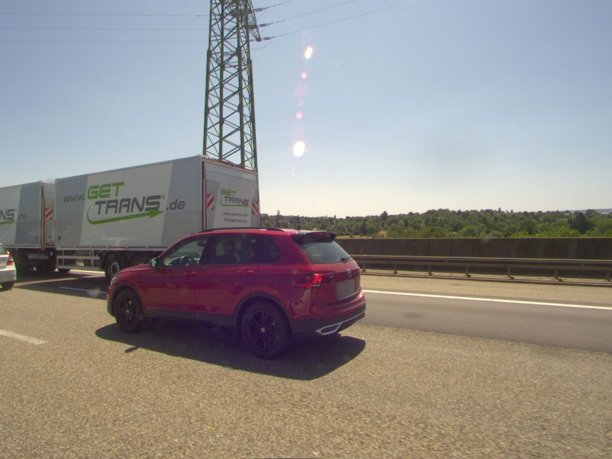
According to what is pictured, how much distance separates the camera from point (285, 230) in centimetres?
524

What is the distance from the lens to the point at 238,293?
15.9 ft

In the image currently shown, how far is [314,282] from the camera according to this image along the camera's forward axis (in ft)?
14.6

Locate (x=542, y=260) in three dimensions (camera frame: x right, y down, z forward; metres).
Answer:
(8.15, 1.03, 13.53)

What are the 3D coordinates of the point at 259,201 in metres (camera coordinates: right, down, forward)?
(-1.54, -0.87, 12.12)

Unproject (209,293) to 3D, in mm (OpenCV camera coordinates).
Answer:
(-1330, 837, 5043)

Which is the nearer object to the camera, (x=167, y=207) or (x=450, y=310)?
(x=450, y=310)

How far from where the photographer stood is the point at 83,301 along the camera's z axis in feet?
28.7

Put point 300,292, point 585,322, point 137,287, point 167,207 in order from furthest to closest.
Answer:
point 167,207 > point 585,322 > point 137,287 > point 300,292

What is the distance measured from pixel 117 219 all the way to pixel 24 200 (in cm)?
594

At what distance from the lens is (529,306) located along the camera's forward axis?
8.69 m

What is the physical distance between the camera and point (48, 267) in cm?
1703

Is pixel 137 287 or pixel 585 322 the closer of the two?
pixel 137 287

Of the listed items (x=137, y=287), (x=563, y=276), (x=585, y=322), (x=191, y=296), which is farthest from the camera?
(x=563, y=276)

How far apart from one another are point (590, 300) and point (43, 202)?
17490mm

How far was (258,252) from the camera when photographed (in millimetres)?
4876

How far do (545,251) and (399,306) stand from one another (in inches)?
334

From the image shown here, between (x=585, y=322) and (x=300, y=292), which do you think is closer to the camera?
(x=300, y=292)

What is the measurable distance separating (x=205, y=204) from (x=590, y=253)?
12.8 meters

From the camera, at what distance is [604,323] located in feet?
22.7

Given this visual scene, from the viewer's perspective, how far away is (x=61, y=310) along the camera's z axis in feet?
25.3

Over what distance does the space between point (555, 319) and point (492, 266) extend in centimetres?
657

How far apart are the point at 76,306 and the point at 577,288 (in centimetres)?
1384
